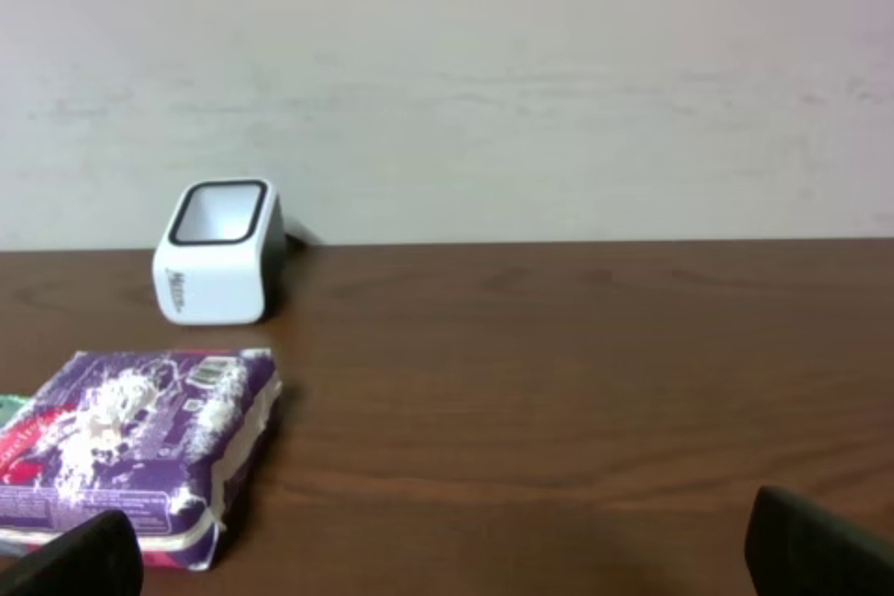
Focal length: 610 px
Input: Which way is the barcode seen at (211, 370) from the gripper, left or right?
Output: Left
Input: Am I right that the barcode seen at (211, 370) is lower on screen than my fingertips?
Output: No
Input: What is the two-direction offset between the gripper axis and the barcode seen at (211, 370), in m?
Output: 0.12 m left, 0.09 m down
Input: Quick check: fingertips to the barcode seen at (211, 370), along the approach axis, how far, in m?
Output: 0.23 m
